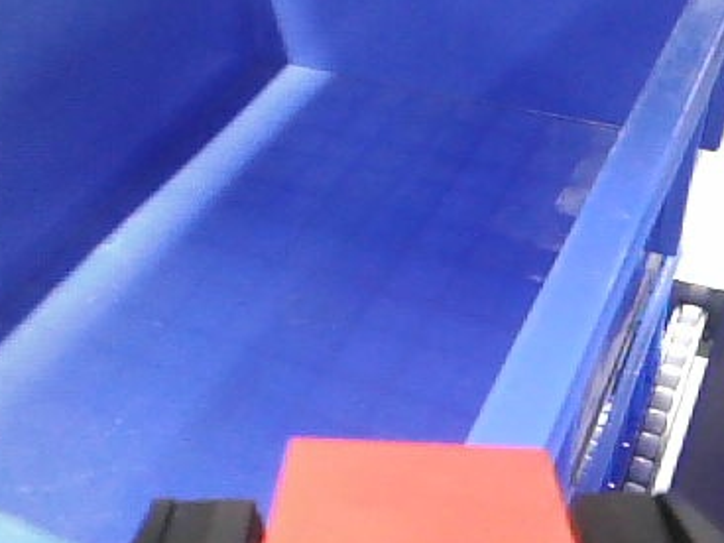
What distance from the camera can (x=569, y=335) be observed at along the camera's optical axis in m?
0.25

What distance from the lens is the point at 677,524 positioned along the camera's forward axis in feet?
0.32

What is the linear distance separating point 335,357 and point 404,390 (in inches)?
1.63

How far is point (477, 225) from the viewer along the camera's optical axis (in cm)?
54.8

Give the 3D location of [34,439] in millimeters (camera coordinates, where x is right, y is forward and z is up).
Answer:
(-149, 454, -77)

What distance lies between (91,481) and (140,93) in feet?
0.83

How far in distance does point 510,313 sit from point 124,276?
209mm

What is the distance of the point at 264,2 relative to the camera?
2.217 feet

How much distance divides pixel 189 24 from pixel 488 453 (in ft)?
1.80

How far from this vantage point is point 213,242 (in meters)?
0.55

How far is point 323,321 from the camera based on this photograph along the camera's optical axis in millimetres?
499

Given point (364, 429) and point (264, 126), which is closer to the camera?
point (364, 429)

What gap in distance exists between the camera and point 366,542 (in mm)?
94

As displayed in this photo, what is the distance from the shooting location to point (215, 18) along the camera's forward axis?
641 mm

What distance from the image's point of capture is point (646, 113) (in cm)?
32.6

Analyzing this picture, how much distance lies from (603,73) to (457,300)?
0.622 feet

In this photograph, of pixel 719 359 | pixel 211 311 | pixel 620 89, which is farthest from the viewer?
pixel 620 89

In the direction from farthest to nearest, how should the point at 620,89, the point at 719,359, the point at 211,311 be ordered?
the point at 620,89, the point at 211,311, the point at 719,359

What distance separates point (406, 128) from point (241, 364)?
0.22m

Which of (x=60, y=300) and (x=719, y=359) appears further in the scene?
(x=60, y=300)

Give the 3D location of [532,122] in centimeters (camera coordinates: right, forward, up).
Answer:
(10.9, 62.1, 9.5)

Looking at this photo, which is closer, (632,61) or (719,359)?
(719,359)

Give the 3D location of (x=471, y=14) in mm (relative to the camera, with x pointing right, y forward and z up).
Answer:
(68, 609, 160)
